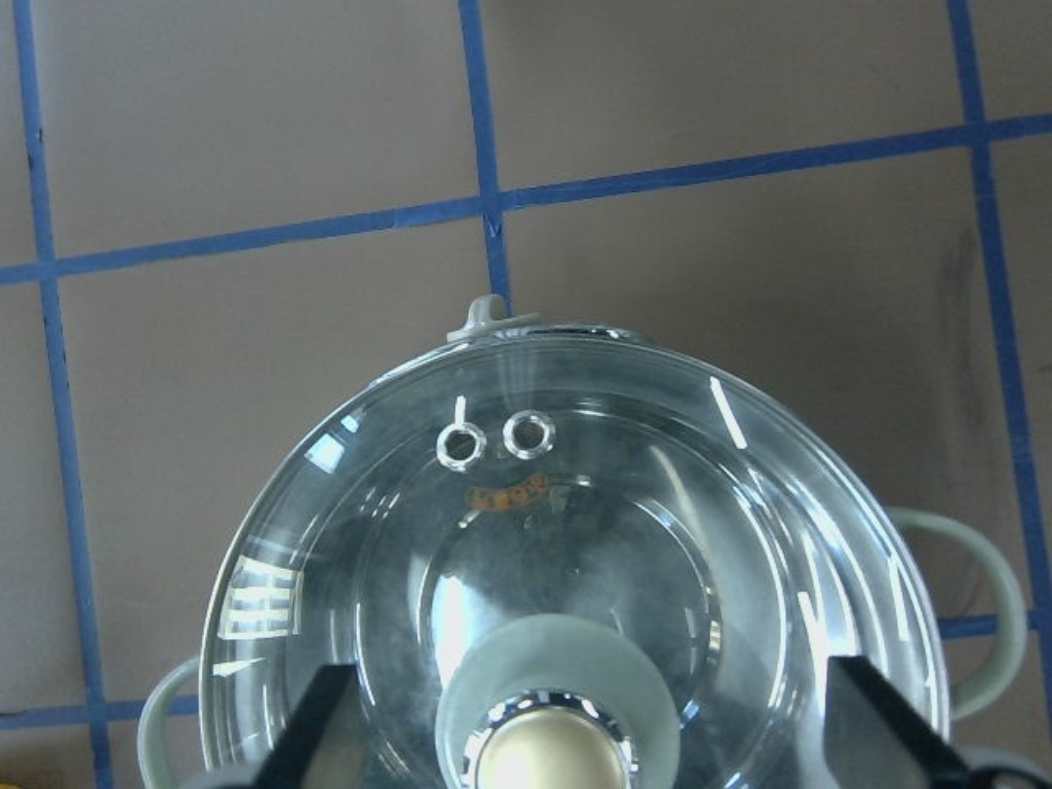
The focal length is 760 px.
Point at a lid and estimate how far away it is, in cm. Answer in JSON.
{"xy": [549, 521], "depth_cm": 32.7}
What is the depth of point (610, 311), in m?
0.384
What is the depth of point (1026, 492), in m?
0.366
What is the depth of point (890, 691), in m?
0.128
